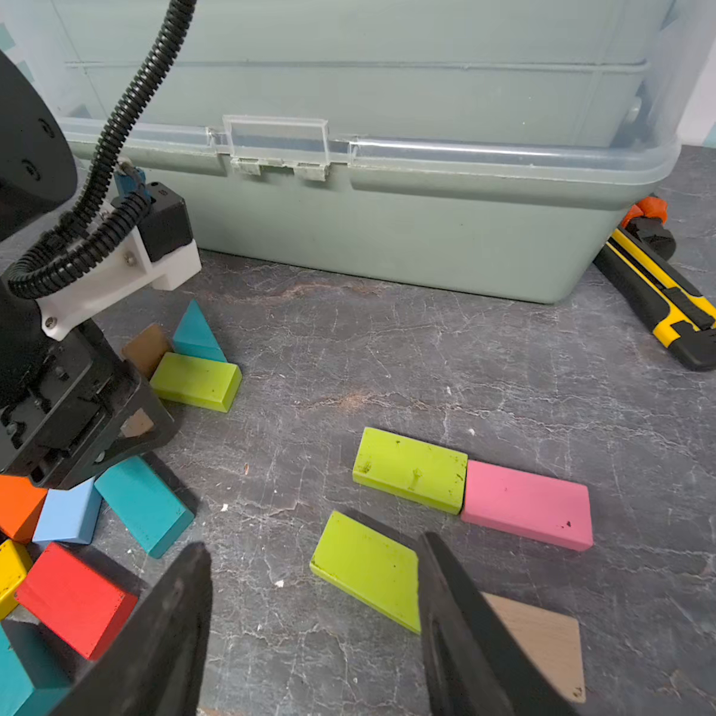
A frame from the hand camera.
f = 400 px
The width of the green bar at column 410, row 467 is 3.2 cm.
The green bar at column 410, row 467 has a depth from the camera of 22.9 cm.
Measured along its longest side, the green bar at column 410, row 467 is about 6.1 cm.
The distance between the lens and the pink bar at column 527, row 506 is 20.9 cm.
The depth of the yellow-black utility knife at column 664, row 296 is 27.2 cm.
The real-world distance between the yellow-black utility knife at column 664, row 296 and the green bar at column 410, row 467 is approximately 21.2 cm.
